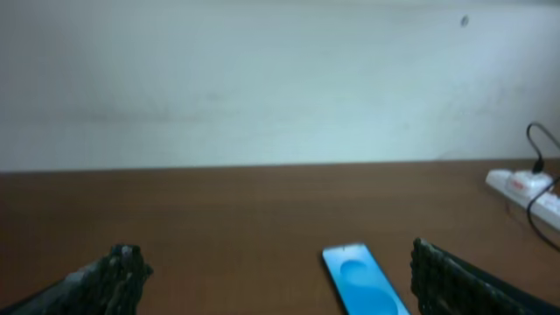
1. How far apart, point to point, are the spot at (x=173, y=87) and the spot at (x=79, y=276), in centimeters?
58.9 centimeters
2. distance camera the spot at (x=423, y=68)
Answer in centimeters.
63.5 centimeters
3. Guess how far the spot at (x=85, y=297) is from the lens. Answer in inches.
2.7 inches
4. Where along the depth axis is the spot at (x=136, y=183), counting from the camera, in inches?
24.1 inches
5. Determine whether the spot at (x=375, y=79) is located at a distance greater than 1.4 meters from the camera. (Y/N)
N
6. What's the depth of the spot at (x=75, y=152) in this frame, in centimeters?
64.2 centimeters
